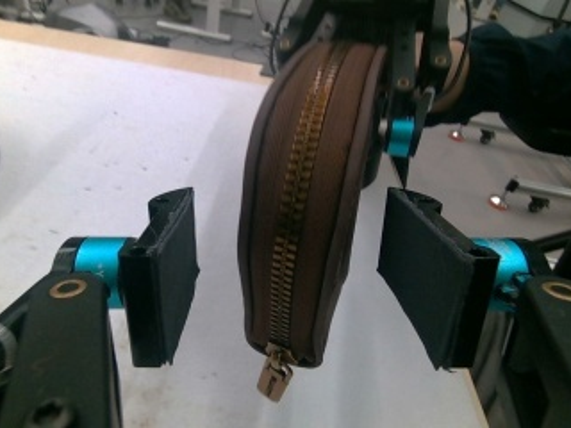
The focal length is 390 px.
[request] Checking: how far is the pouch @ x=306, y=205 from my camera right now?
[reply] Somewhere near 101 mm.
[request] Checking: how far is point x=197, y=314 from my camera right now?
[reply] Somewhere near 188 mm.
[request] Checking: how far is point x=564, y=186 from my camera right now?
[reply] Somewhere near 1981 mm.
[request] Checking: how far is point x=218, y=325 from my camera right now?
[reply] Somewhere near 186 mm.
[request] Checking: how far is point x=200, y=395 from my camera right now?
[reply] Somewhere near 159 mm.
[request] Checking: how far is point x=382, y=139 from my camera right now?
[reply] Somewhere near 173 mm.
